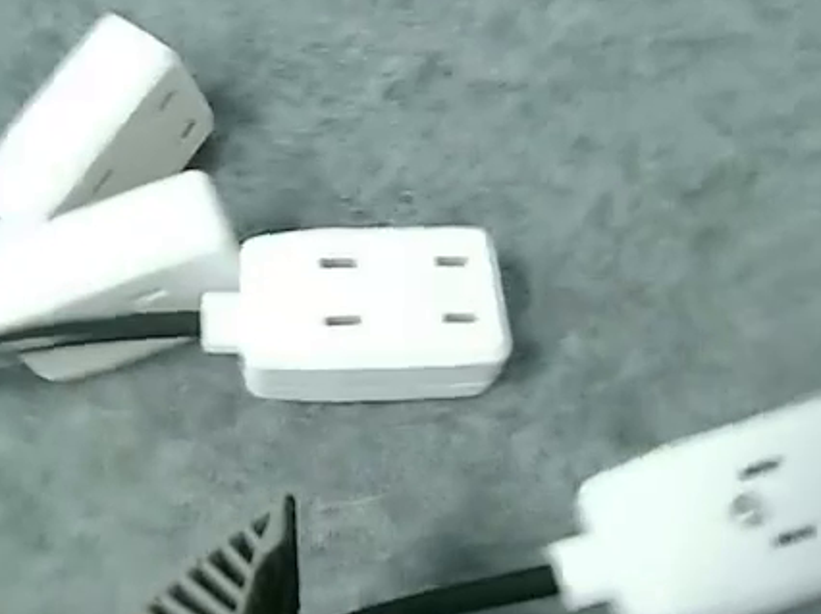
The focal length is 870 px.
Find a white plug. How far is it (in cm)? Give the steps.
Pixel: (340, 312)
Endpoints: (202, 319), (503, 310)
Size in pixels = √((503 - 202)² + (319 - 310)²) = 301 px
Actual size ≈ 5.8 cm
Depth = focal length · actual size / size in pixels = 870 · 5.8 / 301 = 16.8 cm
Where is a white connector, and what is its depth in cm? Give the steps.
Pixel: (120, 118)
Endpoints: (32, 222), (174, 52)
Size in pixels = √((174 - 32)² + (222 - 52)²) = 222 px
Actual size ≈ 4.7 cm
Depth = focal length · actual size / size in pixels = 870 · 4.7 / 222 = 18.4 cm
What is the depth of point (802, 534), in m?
0.141
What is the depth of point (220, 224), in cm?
17.6
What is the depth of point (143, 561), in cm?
17.6
